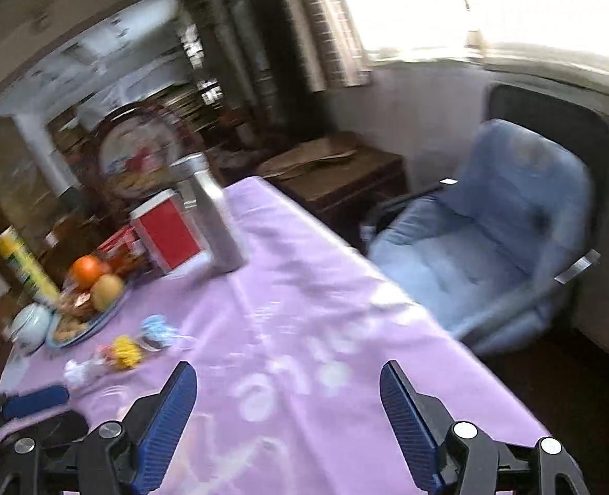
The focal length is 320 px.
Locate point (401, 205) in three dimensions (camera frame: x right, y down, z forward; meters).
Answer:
(0.279, -0.125, 0.894)

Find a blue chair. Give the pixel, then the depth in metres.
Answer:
(486,242), 0.773 metres

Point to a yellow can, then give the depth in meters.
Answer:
(23, 263), 0.594 meters

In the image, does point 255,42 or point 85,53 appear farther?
point 85,53

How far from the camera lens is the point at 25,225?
211.5 centimetres

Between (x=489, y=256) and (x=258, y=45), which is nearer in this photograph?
(x=489, y=256)

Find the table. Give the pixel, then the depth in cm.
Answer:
(340,346), 33.9 cm

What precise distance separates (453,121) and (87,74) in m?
4.551

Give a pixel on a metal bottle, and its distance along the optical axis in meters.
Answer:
(215, 221), 0.505 meters

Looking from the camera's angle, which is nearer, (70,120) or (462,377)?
(462,377)

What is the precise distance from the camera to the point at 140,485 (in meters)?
0.056

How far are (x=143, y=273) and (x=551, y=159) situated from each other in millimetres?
914

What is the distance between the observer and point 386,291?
375 millimetres

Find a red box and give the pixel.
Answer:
(168, 237)

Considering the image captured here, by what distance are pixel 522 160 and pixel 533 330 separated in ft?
1.184

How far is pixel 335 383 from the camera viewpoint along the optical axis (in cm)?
30.3

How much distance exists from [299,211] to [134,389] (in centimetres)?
43.3

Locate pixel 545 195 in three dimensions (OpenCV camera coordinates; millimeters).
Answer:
(502, -124, 524)

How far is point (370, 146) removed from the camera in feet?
5.135

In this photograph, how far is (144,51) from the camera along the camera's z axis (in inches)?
135.68

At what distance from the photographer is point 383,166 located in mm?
1360

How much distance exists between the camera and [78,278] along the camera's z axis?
1.831 ft
